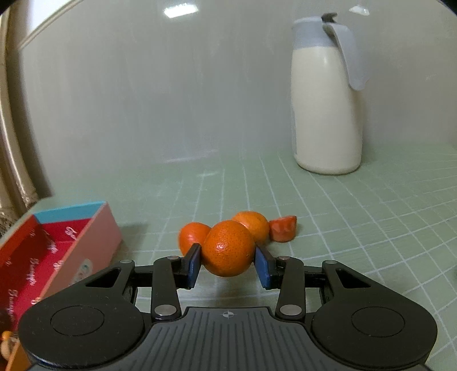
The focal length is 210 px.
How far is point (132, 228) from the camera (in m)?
0.276
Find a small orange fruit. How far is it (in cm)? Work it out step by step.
Pixel: (229, 245)
Edge pixels: (206, 237), (251, 261)
Size in pixels = √((251 - 206)² + (261 - 237)²) = 51 px
Real size ≈ 3.3 cm
Distance = focal length · real size / size in pixels = 210 · 3.3 / 51 = 13.6 cm
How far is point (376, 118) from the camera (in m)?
0.386
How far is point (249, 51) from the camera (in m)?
0.350
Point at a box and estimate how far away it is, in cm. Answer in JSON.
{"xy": [56, 247], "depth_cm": 24.0}
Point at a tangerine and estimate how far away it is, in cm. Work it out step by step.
Pixel: (194, 232)
Edge pixels: (178, 244), (208, 226)
Size in pixels = √((208 - 178)² + (244 - 226)²) = 35 px
Real size ≈ 3.3 cm
Distance = focal length · real size / size in pixels = 210 · 3.3 / 35 = 19.8 cm
